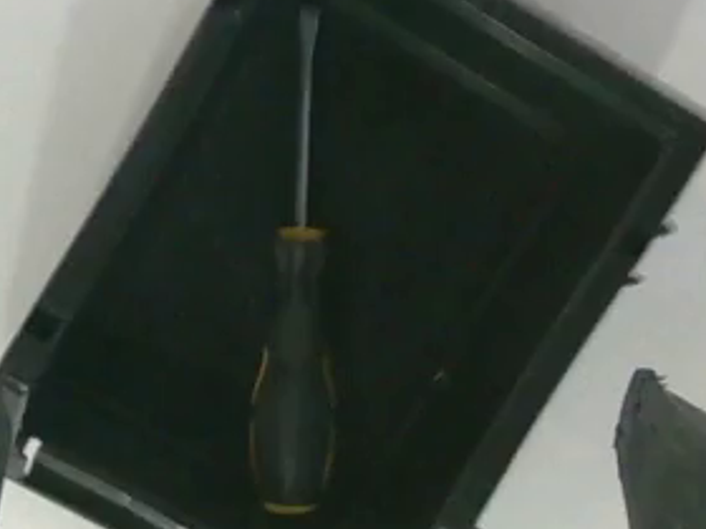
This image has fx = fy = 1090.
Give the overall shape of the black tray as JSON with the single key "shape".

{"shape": "rectangular"}

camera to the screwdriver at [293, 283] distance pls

315 millimetres

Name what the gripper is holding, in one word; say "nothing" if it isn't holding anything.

nothing

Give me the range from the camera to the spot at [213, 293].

326 millimetres

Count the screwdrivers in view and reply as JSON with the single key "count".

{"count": 1}

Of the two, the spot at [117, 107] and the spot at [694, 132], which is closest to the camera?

The spot at [694, 132]

